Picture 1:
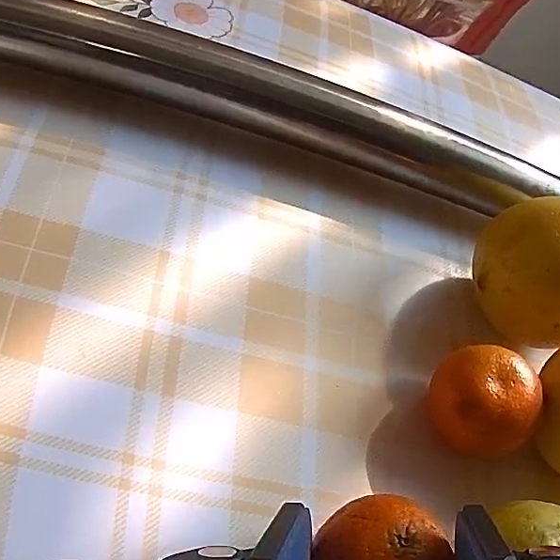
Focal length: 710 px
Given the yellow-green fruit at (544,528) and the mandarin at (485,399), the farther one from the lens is the mandarin.
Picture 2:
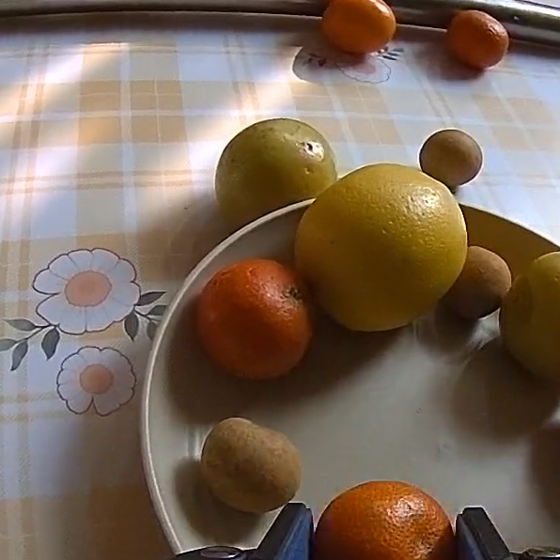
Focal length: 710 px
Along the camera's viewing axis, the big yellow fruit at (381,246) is 21.8 centimeters out.
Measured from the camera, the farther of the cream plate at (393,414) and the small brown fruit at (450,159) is the small brown fruit.
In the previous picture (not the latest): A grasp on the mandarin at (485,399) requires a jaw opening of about 3.6 centimeters.
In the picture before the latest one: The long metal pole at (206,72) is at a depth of 22.5 centimeters.
